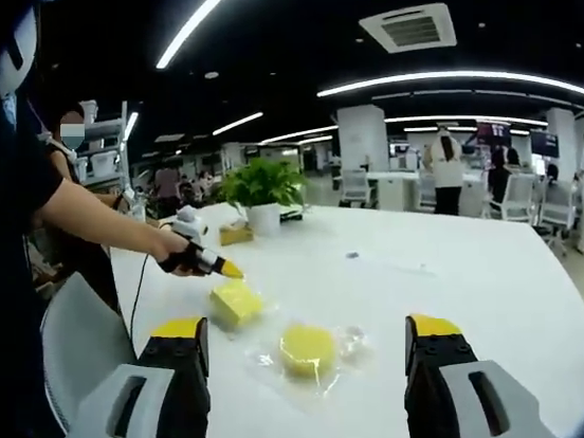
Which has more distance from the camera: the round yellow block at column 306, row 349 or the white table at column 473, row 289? The white table
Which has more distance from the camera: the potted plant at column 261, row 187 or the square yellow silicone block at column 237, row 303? The potted plant
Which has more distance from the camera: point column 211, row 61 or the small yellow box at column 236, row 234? Point column 211, row 61
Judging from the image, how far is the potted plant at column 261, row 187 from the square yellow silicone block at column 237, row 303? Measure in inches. 21 in
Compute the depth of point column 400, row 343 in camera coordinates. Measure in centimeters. 28 cm
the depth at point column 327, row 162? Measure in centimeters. 537 cm
